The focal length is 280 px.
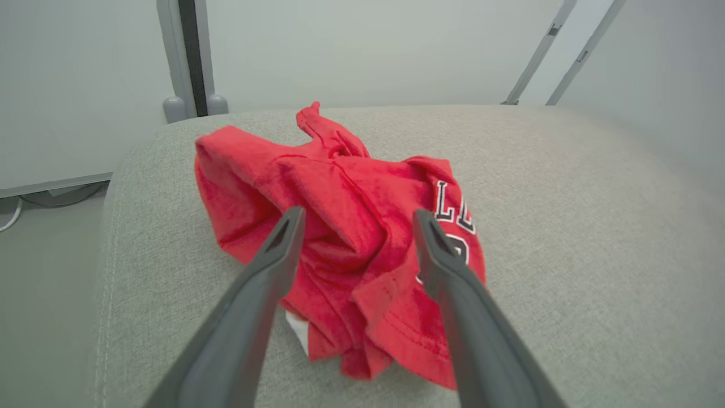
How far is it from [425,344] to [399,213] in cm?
6.3

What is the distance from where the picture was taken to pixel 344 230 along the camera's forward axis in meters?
0.122

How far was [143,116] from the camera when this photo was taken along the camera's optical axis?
1.748 feet

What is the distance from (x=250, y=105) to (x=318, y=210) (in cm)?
60.1

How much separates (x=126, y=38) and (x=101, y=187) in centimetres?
37.6

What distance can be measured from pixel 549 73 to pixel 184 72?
1.107 m

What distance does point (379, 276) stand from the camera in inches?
5.02

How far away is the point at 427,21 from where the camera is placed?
0.670m

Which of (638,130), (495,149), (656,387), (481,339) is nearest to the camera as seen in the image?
(481,339)

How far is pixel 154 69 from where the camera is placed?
1.602 ft

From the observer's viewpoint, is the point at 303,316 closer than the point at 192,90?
Yes

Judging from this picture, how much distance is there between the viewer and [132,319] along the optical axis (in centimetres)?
16.5

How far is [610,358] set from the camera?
19.2cm

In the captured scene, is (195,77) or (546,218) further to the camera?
(195,77)

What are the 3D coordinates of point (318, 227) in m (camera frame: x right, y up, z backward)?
(-0.020, -0.012, -0.132)

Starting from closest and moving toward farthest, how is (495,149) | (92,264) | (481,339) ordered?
(481,339) < (495,149) < (92,264)

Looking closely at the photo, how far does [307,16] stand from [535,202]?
53.6 centimetres

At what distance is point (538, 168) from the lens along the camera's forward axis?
361 mm

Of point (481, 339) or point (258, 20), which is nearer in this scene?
point (481, 339)

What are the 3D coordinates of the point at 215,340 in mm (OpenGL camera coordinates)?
(-31, -30, -58)

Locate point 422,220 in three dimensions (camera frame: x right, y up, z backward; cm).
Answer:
(2.2, -0.6, -9.7)

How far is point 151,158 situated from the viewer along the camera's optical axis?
265 mm

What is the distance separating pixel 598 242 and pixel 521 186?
9.5 cm
